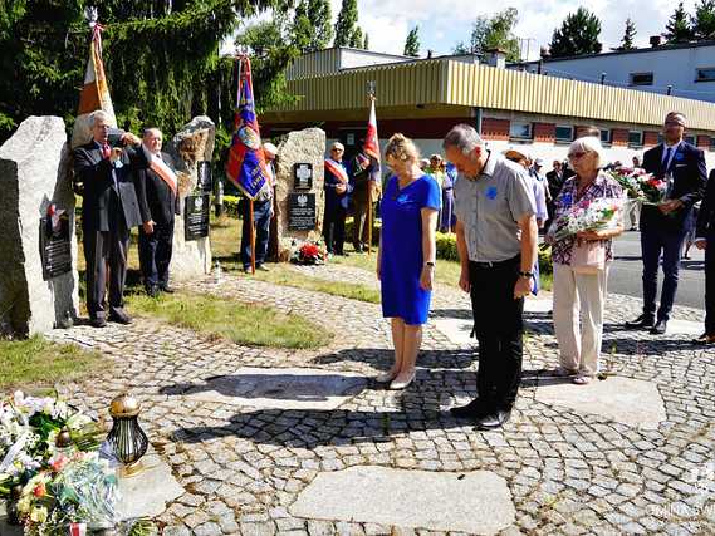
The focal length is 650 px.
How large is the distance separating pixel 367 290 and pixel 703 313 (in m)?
4.37

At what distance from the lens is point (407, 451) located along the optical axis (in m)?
4.08

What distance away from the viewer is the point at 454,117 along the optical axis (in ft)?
64.9

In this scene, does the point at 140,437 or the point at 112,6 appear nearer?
the point at 140,437

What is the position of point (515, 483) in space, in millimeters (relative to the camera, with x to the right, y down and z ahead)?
(900, 1228, 3719)

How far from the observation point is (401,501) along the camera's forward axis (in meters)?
3.49

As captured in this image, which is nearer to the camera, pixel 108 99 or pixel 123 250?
pixel 123 250

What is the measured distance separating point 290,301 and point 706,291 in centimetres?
465

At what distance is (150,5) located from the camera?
12.4 m

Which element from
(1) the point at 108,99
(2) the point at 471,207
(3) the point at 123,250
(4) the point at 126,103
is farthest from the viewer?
(4) the point at 126,103

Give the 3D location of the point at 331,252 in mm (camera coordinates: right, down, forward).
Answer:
(-481, -274, 11913)

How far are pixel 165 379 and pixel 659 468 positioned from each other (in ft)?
11.9

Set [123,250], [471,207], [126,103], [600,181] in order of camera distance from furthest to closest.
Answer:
[126,103] > [123,250] > [600,181] > [471,207]

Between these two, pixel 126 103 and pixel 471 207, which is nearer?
pixel 471 207

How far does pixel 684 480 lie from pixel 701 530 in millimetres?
542

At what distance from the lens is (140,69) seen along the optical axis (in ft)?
37.3

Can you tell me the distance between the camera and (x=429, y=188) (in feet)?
15.6

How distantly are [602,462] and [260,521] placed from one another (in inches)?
83.8

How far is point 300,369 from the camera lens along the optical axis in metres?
5.59

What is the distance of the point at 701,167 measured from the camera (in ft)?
22.5

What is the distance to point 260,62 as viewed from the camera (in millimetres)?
13486

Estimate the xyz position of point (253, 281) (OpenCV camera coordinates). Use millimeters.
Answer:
(-1493, 198, 9355)

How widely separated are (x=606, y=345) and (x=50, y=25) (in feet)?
35.3
